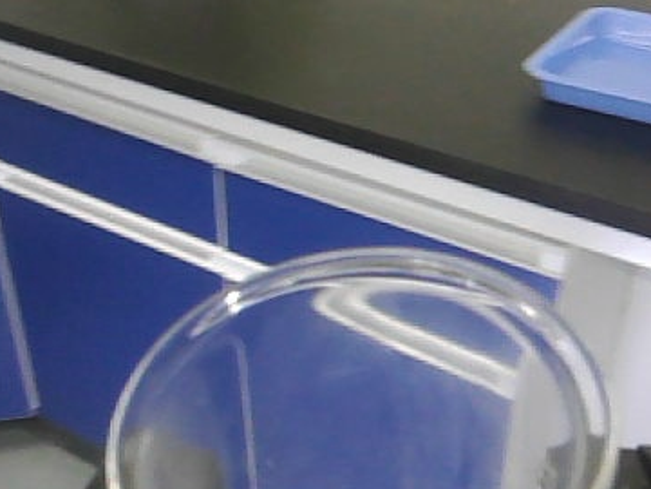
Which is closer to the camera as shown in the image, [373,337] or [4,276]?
[373,337]

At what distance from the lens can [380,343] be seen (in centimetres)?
12.5

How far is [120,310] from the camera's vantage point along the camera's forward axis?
1188 mm

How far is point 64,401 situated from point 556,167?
2.999 feet

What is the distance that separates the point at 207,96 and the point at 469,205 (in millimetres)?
292

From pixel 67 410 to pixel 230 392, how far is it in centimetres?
134.4

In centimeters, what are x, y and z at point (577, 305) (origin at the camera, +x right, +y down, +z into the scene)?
(22.8, 5.5, 79.6)

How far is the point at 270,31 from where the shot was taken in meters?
1.022

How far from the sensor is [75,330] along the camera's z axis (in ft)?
4.158

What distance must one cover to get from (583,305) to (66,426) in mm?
917

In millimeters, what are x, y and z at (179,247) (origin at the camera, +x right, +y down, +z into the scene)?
(-170, 4, 1065)

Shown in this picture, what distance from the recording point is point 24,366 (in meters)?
1.388

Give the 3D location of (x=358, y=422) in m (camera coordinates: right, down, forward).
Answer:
(0.005, 0.026, 0.130)

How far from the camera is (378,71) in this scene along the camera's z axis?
3.042 feet

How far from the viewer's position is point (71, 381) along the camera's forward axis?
1.341 m

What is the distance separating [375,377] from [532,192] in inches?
25.06

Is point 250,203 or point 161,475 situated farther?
point 250,203

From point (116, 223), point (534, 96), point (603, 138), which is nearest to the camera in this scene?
point (603, 138)

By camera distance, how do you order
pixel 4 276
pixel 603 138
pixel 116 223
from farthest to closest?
pixel 4 276, pixel 116 223, pixel 603 138

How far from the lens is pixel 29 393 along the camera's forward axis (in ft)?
4.647

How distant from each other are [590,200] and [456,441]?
623 millimetres

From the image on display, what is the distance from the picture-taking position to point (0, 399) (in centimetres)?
141.1
